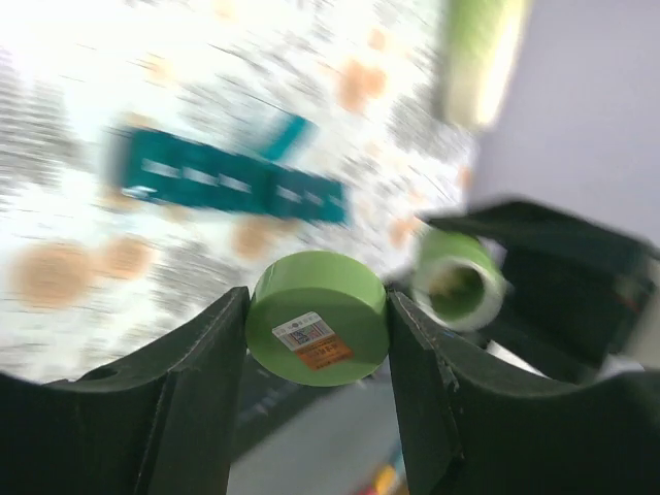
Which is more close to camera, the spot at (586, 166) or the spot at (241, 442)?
the spot at (241, 442)

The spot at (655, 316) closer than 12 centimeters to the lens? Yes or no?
no

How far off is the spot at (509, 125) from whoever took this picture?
66.7 centimeters

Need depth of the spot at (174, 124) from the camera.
25.1 centimeters

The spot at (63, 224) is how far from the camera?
21.8 centimeters

